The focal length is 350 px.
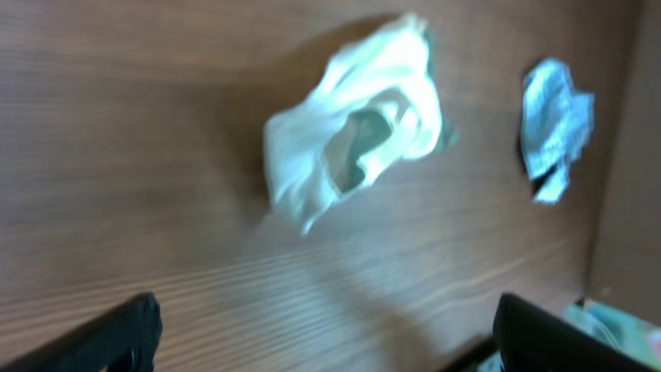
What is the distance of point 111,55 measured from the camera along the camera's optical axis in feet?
0.613

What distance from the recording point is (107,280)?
0.204 metres

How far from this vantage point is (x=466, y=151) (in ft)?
1.326

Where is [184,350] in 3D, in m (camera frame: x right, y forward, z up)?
(-0.102, 0.240, -0.115)

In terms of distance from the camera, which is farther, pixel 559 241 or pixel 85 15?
pixel 559 241

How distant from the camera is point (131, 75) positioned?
0.194m

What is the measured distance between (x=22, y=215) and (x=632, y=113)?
955mm

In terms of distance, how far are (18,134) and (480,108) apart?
0.413 metres

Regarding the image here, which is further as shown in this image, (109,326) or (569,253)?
(569,253)

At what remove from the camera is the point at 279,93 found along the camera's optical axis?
251 millimetres

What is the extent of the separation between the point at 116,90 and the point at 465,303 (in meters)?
0.460

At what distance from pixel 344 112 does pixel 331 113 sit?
0.034ft

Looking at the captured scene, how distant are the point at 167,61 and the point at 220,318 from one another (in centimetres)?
17.8

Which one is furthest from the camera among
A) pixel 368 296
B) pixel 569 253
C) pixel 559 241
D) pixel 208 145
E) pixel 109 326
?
pixel 569 253

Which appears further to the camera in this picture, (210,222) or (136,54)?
(210,222)

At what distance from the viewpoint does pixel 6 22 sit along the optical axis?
162mm

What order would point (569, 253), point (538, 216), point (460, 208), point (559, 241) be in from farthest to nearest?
point (569, 253)
point (559, 241)
point (538, 216)
point (460, 208)

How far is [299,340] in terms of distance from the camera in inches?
11.85

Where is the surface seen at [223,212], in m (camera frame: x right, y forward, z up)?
(-0.074, 0.240, -0.019)

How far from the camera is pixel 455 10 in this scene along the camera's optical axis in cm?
35.1

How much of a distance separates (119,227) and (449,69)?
0.328 meters

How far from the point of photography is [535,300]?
0.618 meters

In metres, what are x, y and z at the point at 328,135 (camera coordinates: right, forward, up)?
(-0.001, 0.225, 0.033)
